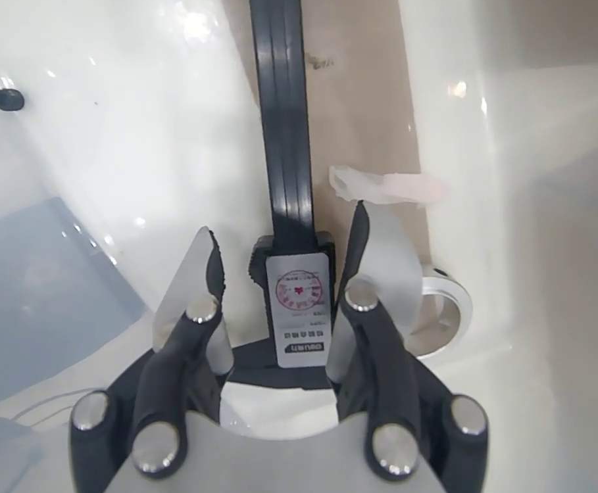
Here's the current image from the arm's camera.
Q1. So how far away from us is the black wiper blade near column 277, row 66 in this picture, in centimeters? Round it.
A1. 10 cm

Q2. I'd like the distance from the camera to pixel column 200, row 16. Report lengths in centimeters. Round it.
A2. 10 cm

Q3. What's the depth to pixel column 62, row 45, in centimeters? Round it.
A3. 10 cm

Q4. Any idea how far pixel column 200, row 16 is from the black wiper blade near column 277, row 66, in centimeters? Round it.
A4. 3 cm

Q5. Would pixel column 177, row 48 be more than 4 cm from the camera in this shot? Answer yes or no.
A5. yes

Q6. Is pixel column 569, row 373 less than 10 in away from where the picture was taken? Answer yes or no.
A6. yes

